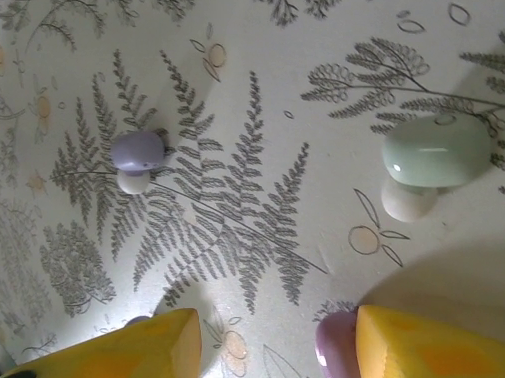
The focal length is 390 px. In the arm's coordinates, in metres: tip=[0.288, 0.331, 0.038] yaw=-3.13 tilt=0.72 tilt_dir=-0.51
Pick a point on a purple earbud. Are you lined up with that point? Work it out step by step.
Purple earbud: pixel (336, 352)
Where the gripper would land, going straight down: (329, 293)
Gap right in the image ~ 0.006 m
Gap up in the image ~ -0.013 m
Image right, in the arm's axes = (cos(yaw), sin(yaw)) = (cos(-3.13), sin(-3.13)) = (-1.000, -0.012)
Image up, in the arm's axes = (-sin(yaw), cos(yaw)) = (0.012, -1.000)
Move = gap right * image right + gap up * image up = 0.006 * (-1.000, -0.012) + (-0.013) * (0.012, -1.000) = (-0.006, 0.013) m
Goal = tip + move = (0.288, 0.331) + (-0.006, 0.013) = (0.282, 0.344) m
Distance to move = sqrt((-0.006)**2 + 0.013**2) = 0.014 m
Lined up (within 0.02 m)? 0.014 < 0.02, so yes
